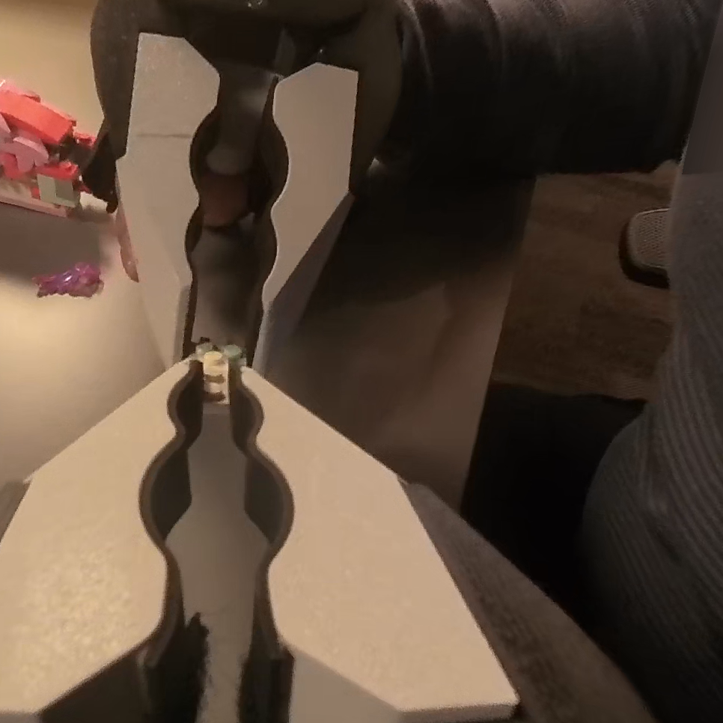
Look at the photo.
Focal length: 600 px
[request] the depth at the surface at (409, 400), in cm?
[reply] about 23.9 centimetres
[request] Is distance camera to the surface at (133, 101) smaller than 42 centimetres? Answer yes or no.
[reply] yes
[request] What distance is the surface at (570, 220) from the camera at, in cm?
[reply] about 164.6 centimetres
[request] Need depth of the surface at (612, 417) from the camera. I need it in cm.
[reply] about 40.1 centimetres
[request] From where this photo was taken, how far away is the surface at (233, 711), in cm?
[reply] about 14.9 centimetres
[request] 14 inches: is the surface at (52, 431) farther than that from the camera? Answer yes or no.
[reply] no
